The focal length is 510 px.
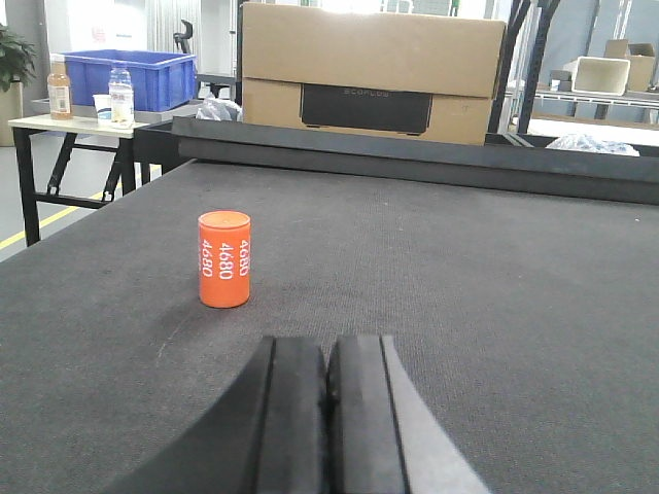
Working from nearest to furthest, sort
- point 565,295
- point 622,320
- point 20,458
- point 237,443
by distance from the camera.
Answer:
point 237,443, point 20,458, point 622,320, point 565,295

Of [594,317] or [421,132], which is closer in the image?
[594,317]

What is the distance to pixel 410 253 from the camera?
62.8 centimetres

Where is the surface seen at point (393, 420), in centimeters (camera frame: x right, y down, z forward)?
(1.2, 3.2, 8.5)

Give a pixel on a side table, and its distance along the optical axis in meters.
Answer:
[62, 126], 1.510 meters

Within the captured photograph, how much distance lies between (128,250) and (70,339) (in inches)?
7.27

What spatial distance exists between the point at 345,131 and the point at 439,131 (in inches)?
6.94

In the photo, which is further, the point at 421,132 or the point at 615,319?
the point at 421,132

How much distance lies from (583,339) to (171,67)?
160.7 cm

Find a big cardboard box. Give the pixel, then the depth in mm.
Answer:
(372, 73), 934 mm

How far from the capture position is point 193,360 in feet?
1.276

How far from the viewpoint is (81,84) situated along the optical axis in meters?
1.636

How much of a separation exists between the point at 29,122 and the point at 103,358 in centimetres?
140.1

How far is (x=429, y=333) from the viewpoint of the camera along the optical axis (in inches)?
17.81

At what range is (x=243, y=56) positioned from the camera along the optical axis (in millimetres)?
976

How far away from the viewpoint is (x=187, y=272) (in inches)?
21.13

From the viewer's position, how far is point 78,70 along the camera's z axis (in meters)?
1.621

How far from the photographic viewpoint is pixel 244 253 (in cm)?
45.9

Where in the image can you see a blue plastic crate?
[154,84]

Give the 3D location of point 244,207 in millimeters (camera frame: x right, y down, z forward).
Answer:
(-112, -29, 755)
